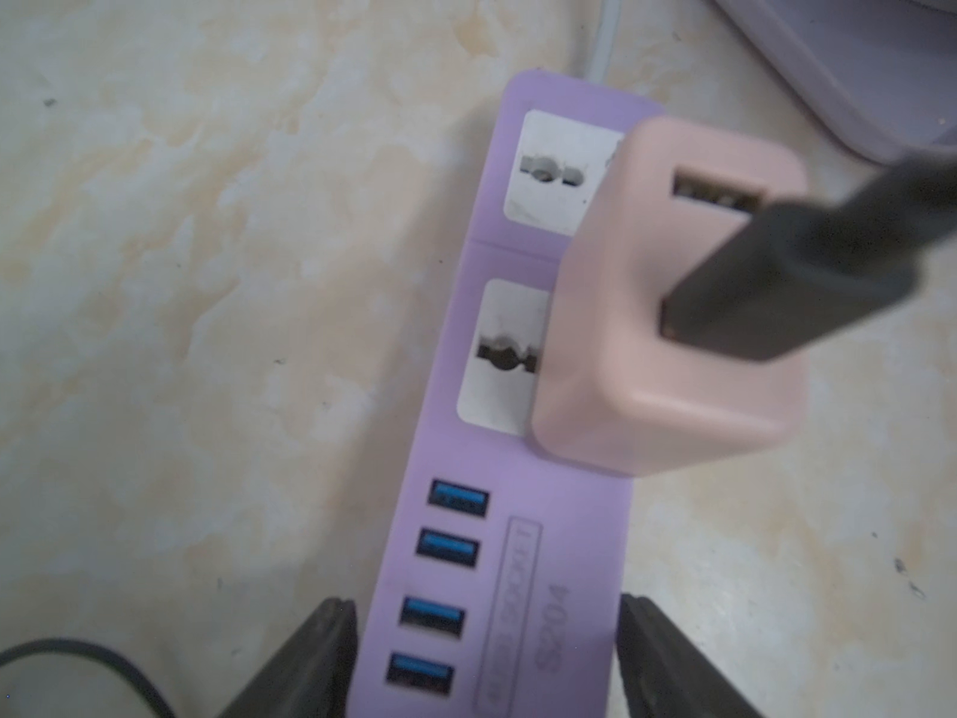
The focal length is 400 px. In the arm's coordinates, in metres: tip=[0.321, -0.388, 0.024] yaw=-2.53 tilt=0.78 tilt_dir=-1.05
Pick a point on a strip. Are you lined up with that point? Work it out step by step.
Strip: at (569, 546)
Going straight down, the gripper lands at: (466, 593)
Error right in the picture ≈ 0.019 m
Error up in the picture ≈ 0.011 m
Picture right, in the arm's axes = (cos(yaw), sin(yaw)) = (cos(-2.53), sin(-2.53)) = (-0.819, -0.574)
Picture up, in the arm's axes = (-sin(yaw), cos(yaw)) = (0.574, -0.819)
Move = error right × picture right + error up × picture up = 0.019 × (-0.819, -0.574) + 0.011 × (0.574, -0.819) = (-0.009, -0.020) m
New position = tip + move = (0.321, -0.388) + (-0.009, -0.020) = (0.312, -0.408) m
Length of the move = √((-0.009)² + (-0.020)²) = 0.022 m
Lined up (within 0.02 m)? 0.022 ≥ 0.02, so no
